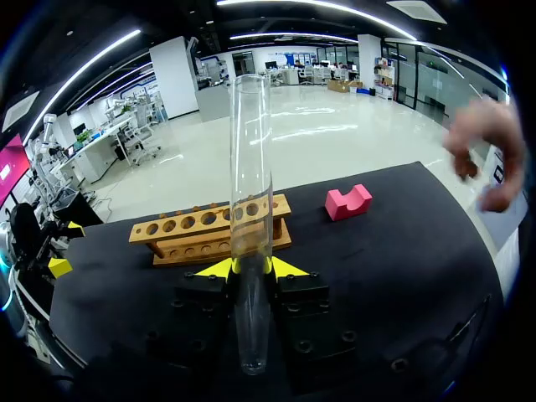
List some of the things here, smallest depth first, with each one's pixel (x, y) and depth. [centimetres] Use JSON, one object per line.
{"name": "pink block", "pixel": [338, 207], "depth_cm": 27.2}
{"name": "wooden test tube rack", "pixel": [200, 236], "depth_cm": 28.6}
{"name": "office chair", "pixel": [138, 136], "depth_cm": 243.4}
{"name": "cardboard box", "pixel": [342, 86], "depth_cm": 444.4}
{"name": "office chair", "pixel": [323, 74], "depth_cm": 505.8}
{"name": "white desk", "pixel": [290, 77], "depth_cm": 520.4}
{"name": "office chair", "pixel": [306, 74], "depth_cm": 524.3}

